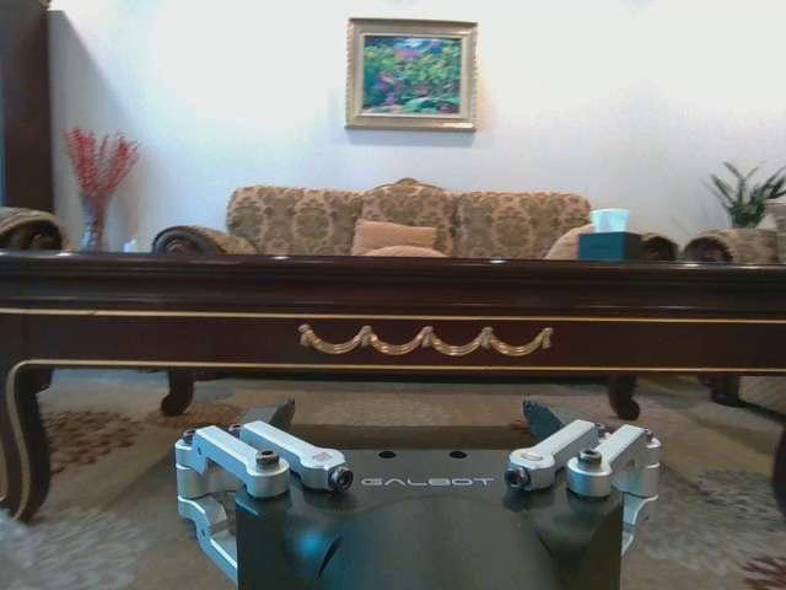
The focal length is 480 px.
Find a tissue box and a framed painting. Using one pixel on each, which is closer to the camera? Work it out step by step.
Tissue box: at (612, 246), depth ≈ 120.8 cm
Framed painting: at (410, 68), depth ≈ 294.5 cm
Depths: 120.8 < 294.5
Answer: tissue box
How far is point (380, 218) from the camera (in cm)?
269.9
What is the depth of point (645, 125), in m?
2.977
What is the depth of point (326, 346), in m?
0.876
